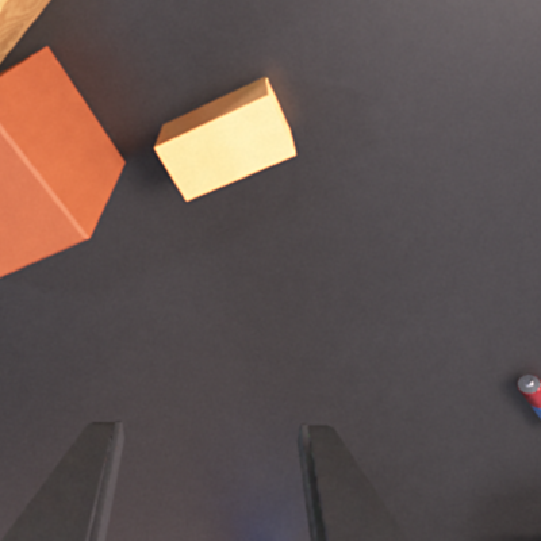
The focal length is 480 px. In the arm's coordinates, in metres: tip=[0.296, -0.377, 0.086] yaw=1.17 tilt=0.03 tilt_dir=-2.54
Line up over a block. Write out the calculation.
Block: pixel (225, 139)
Where the gripper would land: (223, 210)
Error right in the image ≈ -0.001 m
Error up in the image ≈ 0.038 m
Image right, in the arm's axes = (cos(yaw), sin(yaw)) = (cos(1.17), sin(1.17)) = (0.390, 0.921)
Image up, in the arm's axes = (-sin(yaw), cos(yaw)) = (-0.921, 0.390)
Move = error right × image right + error up × image up = -0.001 × (0.390, 0.921) + 0.038 × (-0.921, 0.390) = (-0.035, 0.014) m
New position = tip + move = (0.296, -0.377) + (-0.035, 0.014) = (0.261, -0.363) m
Length of the move = √((-0.035)² + 0.014²) = 0.038 m
Already lined up (within 0.02 m)? 0.038 ≥ 0.02, so no
